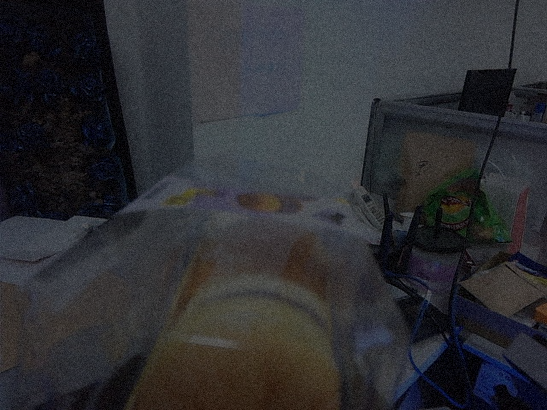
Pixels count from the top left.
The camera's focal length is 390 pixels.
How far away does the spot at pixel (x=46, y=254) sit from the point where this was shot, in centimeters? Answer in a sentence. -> The distance from the camera to the spot at pixel (x=46, y=254) is 48.2 cm.
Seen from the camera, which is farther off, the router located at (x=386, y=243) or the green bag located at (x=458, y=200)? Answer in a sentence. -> Comparing the green bag located at (x=458, y=200) and the router located at (x=386, y=243), the more distant object is the green bag.
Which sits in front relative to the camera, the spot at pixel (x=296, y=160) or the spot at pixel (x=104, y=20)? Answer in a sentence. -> Of the spot at pixel (x=104, y=20) and the spot at pixel (x=296, y=160), the one nearer the lens is the spot at pixel (x=104, y=20).
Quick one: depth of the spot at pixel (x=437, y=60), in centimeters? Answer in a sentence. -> The estimated depth of the spot at pixel (x=437, y=60) from the camera is 160.6 cm.
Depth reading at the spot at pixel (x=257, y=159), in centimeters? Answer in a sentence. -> The depth of the spot at pixel (x=257, y=159) is 89.1 cm.
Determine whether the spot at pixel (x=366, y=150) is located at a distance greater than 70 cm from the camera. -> Yes.
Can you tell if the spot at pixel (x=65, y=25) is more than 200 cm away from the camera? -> No.
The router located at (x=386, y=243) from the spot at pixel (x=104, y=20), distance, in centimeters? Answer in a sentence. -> The spot at pixel (x=104, y=20) lies at a distance from the router located at (x=386, y=243) of about 66.6 cm.
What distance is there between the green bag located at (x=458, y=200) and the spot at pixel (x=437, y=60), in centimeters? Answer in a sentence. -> The actual distance between the green bag located at (x=458, y=200) and the spot at pixel (x=437, y=60) is close to 83.8 cm.
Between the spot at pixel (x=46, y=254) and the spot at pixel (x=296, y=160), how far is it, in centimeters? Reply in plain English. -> Straight-line distance, the spot at pixel (x=296, y=160) to the spot at pixel (x=46, y=254): 63.0 cm.
